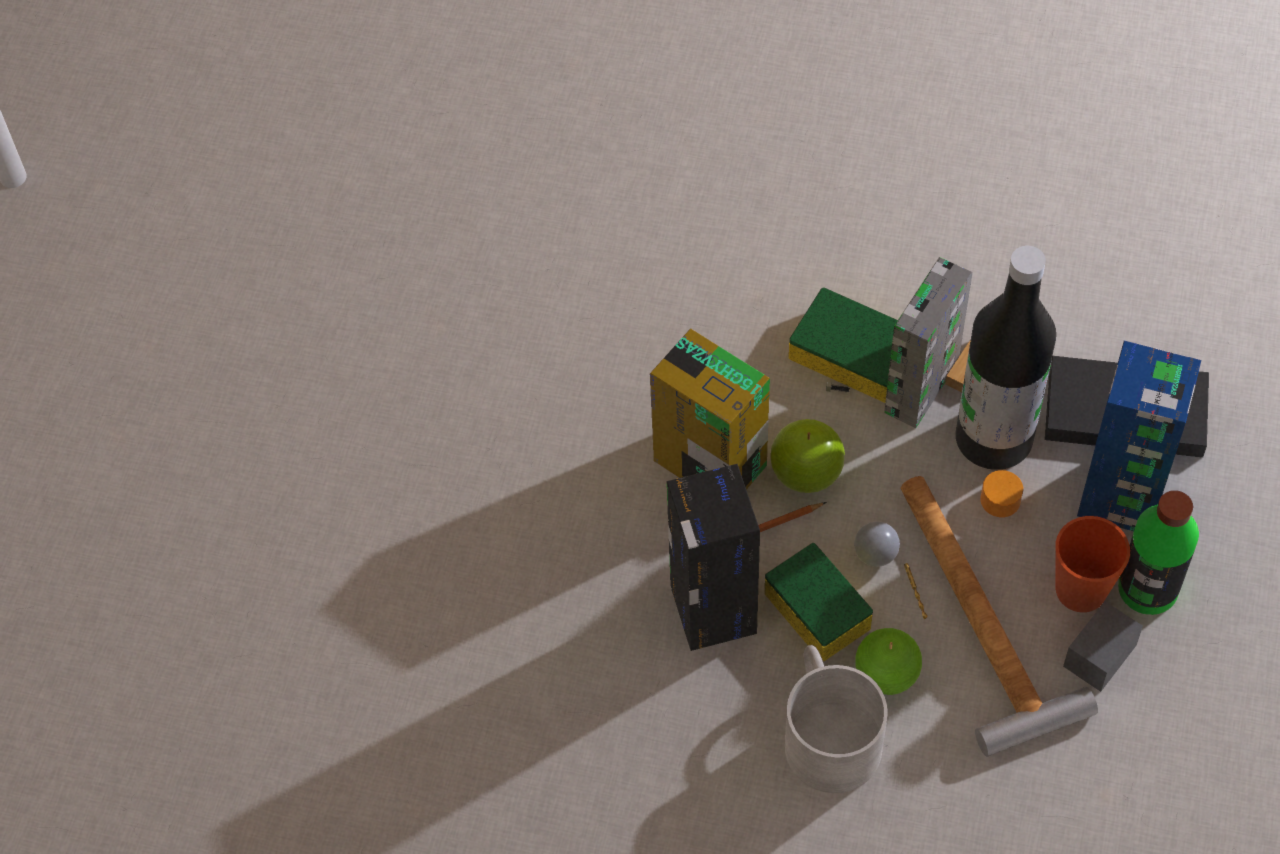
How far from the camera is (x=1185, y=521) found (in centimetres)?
212.9

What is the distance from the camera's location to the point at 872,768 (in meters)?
2.16

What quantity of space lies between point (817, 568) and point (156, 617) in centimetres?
62.5

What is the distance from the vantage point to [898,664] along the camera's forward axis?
7.141 feet

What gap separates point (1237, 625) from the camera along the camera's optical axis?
2.25 metres

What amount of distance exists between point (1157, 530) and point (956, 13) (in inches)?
29.00

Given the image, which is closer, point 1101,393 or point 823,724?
point 823,724

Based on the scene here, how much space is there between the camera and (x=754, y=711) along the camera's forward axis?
2.21m

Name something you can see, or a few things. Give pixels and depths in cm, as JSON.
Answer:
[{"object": "box", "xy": [1138, 433], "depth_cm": 215.4}, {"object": "bottle", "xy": [1007, 369], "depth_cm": 218.3}]

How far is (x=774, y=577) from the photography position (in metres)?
2.24

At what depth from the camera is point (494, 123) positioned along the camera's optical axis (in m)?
2.57

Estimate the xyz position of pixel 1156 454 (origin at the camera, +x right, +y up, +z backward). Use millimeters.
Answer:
(465, -25, -2173)

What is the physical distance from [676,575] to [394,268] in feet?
1.62

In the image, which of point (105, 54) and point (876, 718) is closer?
point (876, 718)

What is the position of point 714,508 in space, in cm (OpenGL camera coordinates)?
(6.5, -7.1, -209.2)

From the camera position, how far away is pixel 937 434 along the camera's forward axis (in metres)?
2.36

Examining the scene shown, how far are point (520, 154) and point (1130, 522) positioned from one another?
2.459 feet

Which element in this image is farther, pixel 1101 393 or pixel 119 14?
pixel 119 14
